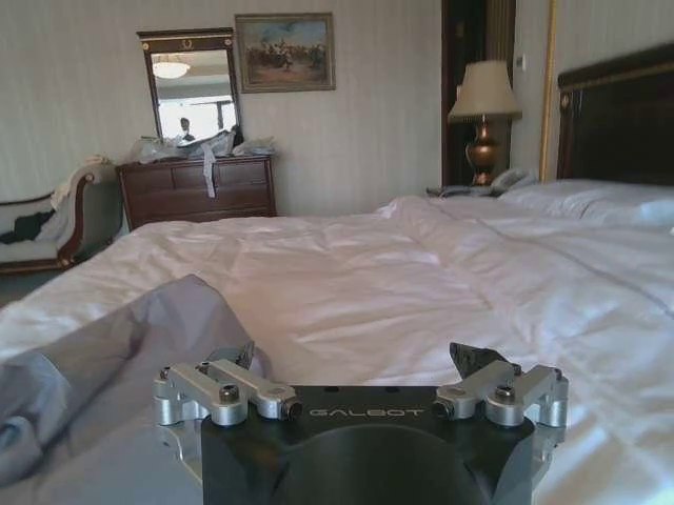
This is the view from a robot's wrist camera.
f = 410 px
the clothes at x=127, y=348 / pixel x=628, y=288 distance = 0.738 meters
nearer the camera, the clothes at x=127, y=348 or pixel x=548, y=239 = the clothes at x=127, y=348
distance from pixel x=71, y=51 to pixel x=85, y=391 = 3.858 meters
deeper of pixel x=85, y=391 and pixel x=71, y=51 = pixel x=71, y=51
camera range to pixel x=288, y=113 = 3.616 meters
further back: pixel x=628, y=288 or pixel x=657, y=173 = pixel x=657, y=173
